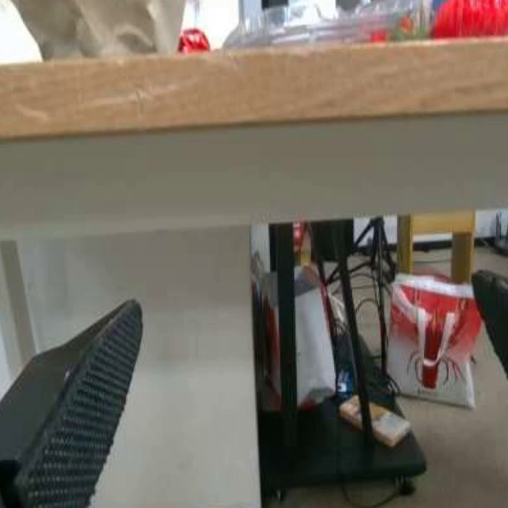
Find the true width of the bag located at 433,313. 26 centimeters
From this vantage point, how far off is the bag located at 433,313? 134 centimeters
